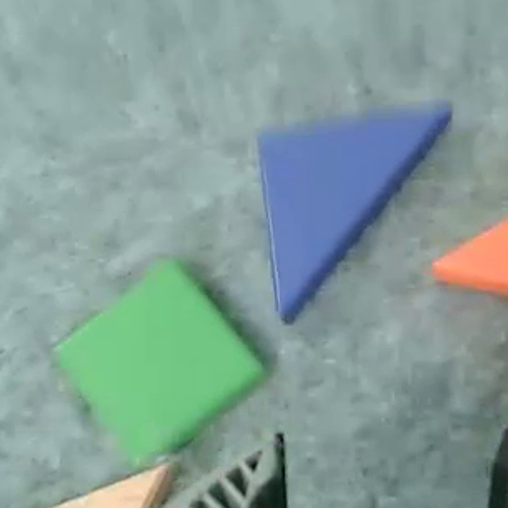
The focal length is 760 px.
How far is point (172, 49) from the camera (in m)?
0.184
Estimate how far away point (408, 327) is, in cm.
16.4
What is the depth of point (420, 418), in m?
0.160
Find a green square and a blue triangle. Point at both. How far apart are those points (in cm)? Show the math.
Green square: pixel (159, 362), depth ≈ 15.5 cm
Blue triangle: pixel (332, 172), depth ≈ 16.4 cm
Gap in the image plane ≈ 5.4 cm
Depth gap = 16.4 - 15.5 = 0.9 cm
Distance = sqrt(gap in the image plane^2 + depth gap^2) = sqrt(5.4^2 + 0.9^2) = 5.5 cm
